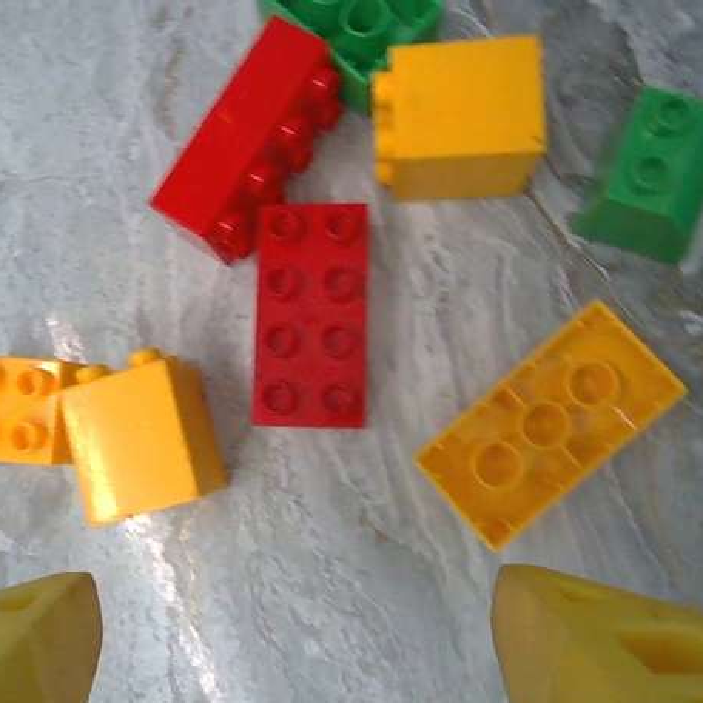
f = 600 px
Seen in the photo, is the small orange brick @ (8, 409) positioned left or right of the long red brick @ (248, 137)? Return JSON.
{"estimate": "left"}
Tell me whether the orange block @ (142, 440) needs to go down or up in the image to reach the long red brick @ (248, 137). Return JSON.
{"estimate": "up"}
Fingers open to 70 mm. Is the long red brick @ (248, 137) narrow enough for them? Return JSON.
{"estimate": true}
